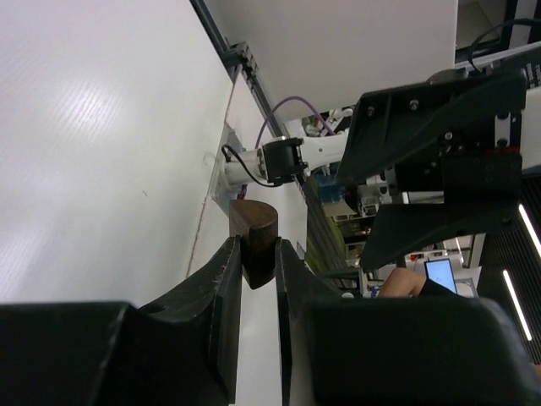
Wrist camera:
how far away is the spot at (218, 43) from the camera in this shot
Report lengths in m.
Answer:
Roughly 0.871 meters.
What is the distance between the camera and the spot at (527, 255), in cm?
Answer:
293.1 centimeters from the camera.
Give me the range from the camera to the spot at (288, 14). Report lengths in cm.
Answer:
It's 85.8 centimeters away.
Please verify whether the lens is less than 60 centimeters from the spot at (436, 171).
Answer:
Yes
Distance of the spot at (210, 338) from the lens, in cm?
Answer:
About 6.7 centimeters.
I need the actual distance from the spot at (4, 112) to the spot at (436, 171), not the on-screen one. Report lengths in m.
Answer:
~0.378 meters
